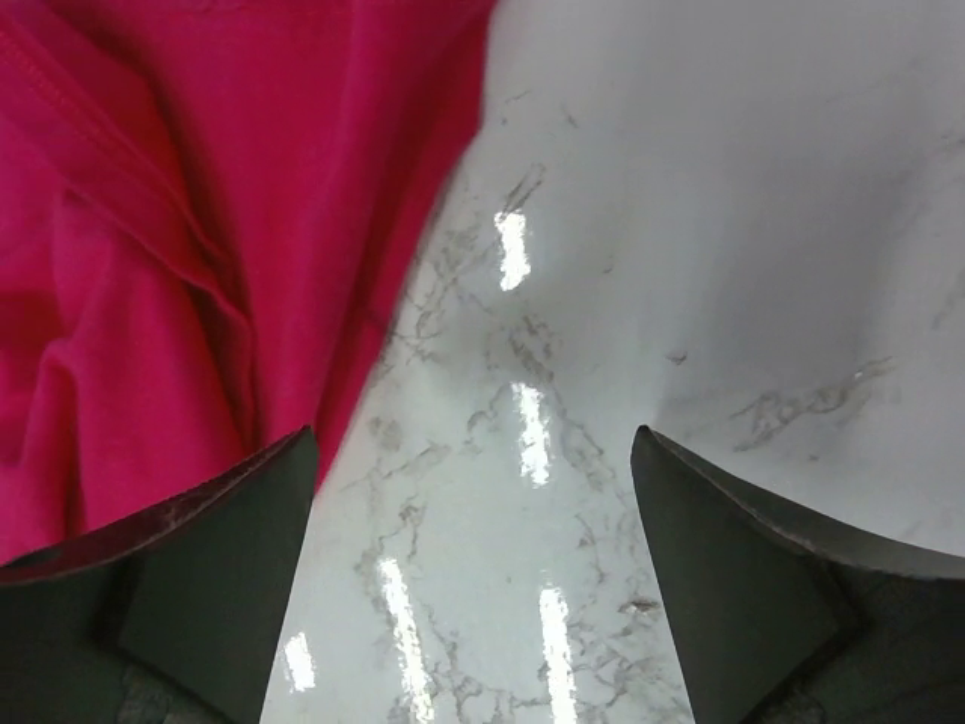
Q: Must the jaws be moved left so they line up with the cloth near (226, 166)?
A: Yes.
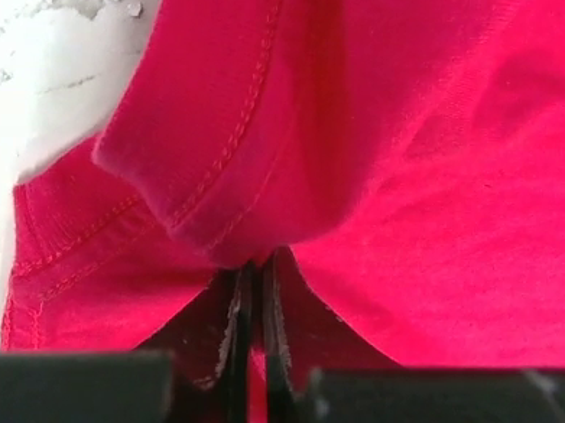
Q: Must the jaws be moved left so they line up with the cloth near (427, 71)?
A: No.
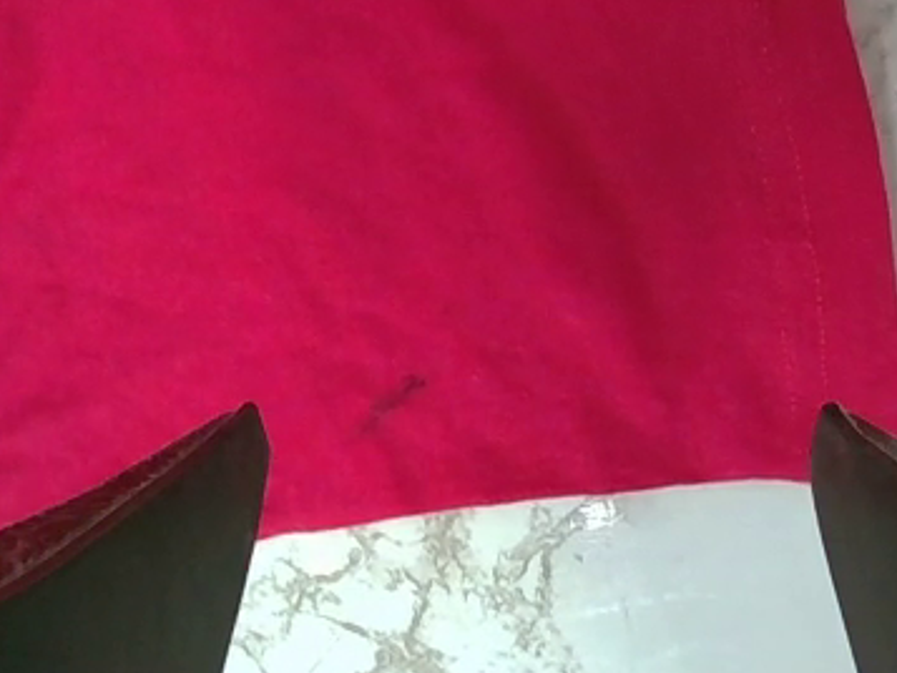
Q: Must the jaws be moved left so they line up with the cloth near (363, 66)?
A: Yes.
